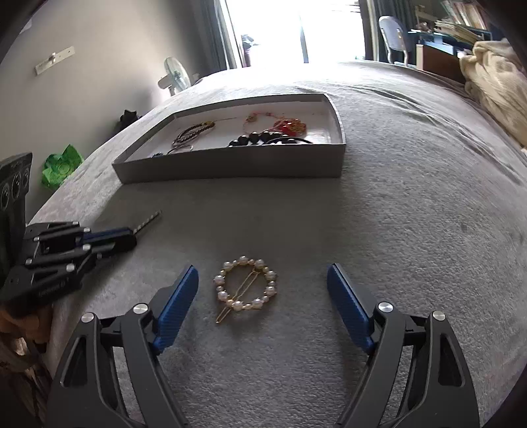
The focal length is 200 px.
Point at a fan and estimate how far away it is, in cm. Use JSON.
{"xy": [176, 79], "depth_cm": 138.4}
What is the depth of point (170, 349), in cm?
9.3
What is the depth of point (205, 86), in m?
0.702
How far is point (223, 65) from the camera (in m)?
1.951
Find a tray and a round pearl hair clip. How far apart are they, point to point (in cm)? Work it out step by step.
Tray: at (209, 159), depth: about 18.8 cm
Round pearl hair clip: at (233, 304), depth: about 11.1 cm
Difference across the image: about 11.2 cm
Depth difference = 18.8 - 11.1 = 7.7 cm
Distance = sqrt(difference across the image^2 + depth difference^2) = sqrt(11.2^2 + 7.7^2) = 13.6 cm
